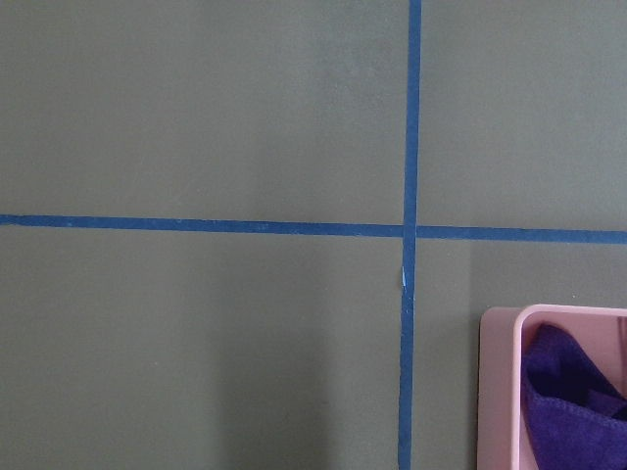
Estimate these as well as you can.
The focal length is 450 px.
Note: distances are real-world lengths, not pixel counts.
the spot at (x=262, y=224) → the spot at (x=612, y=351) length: 11.6 in
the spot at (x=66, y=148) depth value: 15.7 in
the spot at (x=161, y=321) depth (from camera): 15.0 in
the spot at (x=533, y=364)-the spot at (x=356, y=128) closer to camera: The spot at (x=533, y=364)
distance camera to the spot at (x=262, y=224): 15.0 in
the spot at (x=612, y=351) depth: 13.7 in
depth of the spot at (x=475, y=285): 14.3 in
